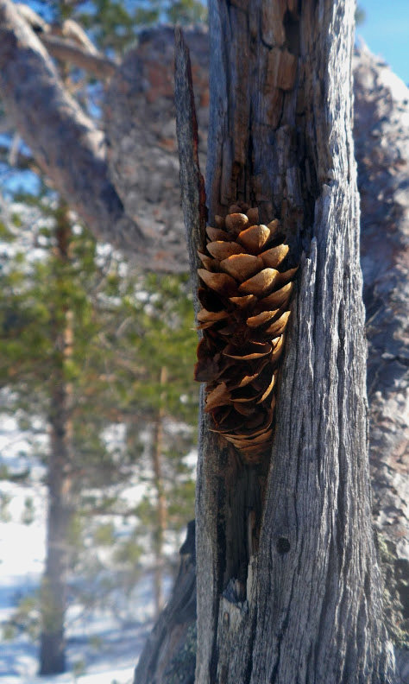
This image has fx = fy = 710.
The pine cone at pixel <243, 326> is approximately 1.3 inches in width.
The 3D distance between the pine cone at pixel <243, 326> and the bare branch at pixel <78, 56> comes to 21.4 inches.
The length of the pine cone at pixel <243, 326> is about 3.8 inches.
